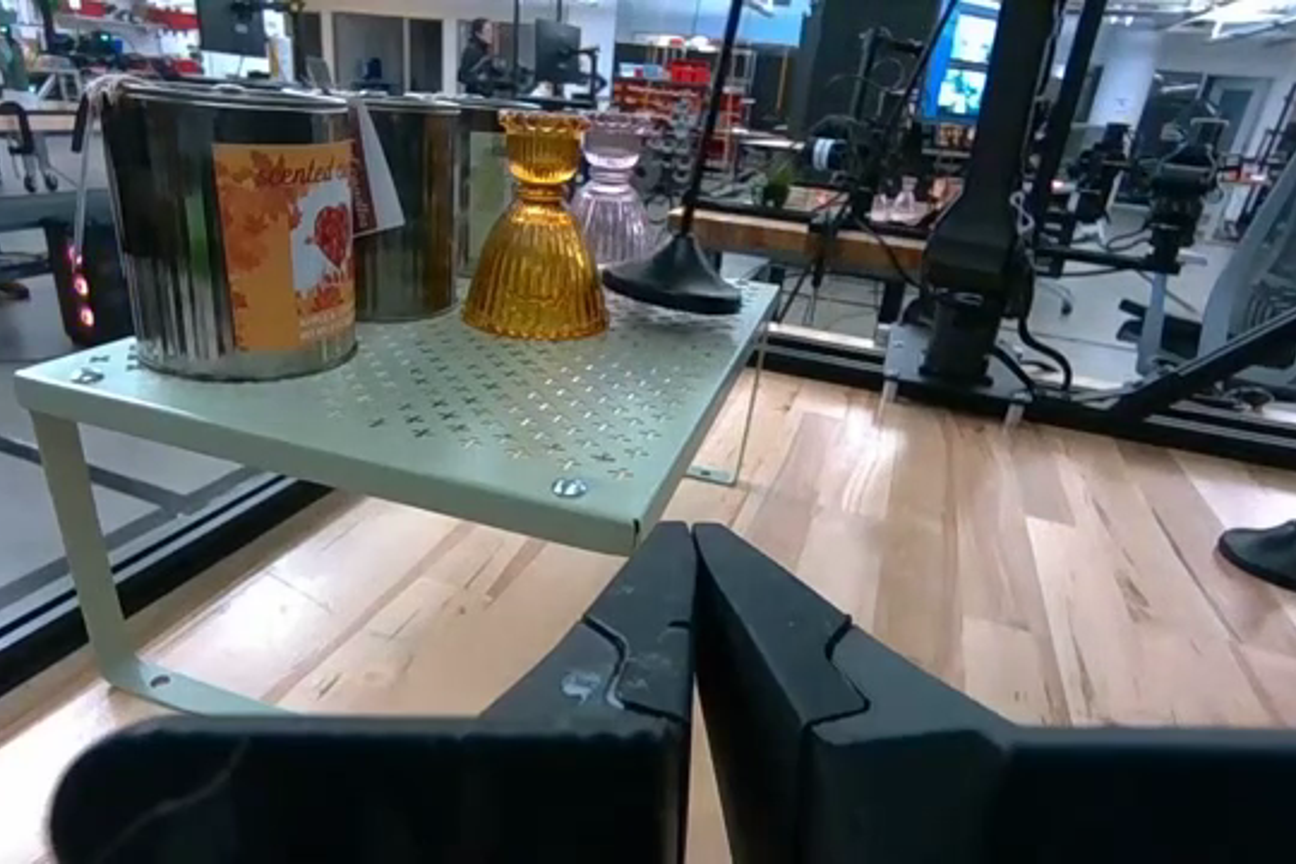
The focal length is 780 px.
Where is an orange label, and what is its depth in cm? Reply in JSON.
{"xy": [282, 181], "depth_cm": 24.7}
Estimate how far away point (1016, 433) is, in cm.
64.8
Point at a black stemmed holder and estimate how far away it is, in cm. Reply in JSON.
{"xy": [1282, 555], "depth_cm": 47.6}
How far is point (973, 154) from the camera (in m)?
0.627
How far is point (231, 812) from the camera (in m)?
0.036
